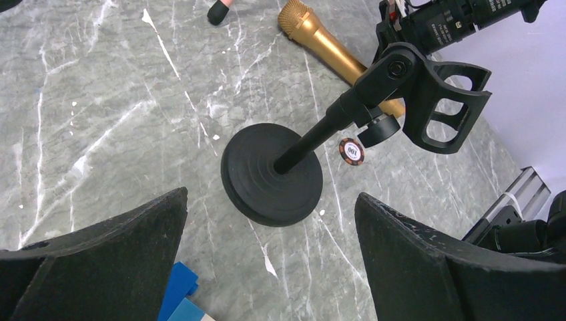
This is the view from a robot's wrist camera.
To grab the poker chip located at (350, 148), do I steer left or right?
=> Right.
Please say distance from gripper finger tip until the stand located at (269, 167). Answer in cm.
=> 14.7 centimetres.
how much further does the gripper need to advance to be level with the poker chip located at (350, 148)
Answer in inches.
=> 6.9 inches.
